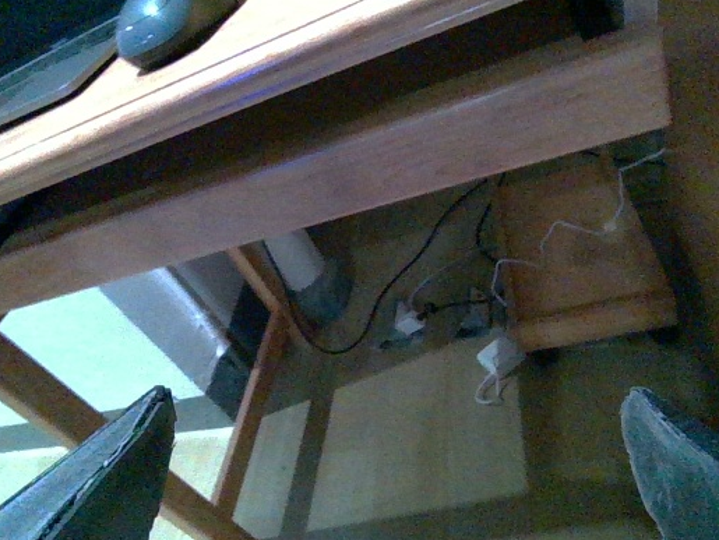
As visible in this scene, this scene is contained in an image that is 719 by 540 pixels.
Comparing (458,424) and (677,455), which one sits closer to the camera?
(677,455)

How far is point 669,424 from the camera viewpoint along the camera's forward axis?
0.088 meters

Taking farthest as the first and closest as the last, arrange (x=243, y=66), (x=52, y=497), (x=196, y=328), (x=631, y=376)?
(x=196, y=328), (x=631, y=376), (x=243, y=66), (x=52, y=497)

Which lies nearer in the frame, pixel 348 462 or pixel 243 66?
pixel 243 66

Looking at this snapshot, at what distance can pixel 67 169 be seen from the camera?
0.310m

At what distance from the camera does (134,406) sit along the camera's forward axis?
89 mm

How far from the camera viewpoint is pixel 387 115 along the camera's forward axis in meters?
0.277

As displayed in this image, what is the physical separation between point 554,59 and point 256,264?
104.9 cm

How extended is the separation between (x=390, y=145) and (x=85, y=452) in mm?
226

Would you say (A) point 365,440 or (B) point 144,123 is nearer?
(B) point 144,123

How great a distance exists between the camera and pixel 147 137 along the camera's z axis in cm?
29.1

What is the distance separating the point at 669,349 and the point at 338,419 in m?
0.614

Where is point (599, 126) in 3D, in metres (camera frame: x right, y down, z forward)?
(0.112, -0.067, 0.262)

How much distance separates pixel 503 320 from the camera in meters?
1.122

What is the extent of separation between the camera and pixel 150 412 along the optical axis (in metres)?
0.088

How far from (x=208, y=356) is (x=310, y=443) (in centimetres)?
28.0

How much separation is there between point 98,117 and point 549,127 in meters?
0.236

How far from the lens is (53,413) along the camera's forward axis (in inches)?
24.89

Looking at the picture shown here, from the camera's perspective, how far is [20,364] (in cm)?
60.4

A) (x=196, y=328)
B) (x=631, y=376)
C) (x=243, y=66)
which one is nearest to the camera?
(x=243, y=66)

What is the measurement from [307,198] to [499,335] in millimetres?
866

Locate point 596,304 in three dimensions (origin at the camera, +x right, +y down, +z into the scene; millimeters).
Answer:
(403, 60, 946)

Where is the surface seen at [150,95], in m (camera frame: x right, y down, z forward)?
(-0.109, -0.091, 0.288)
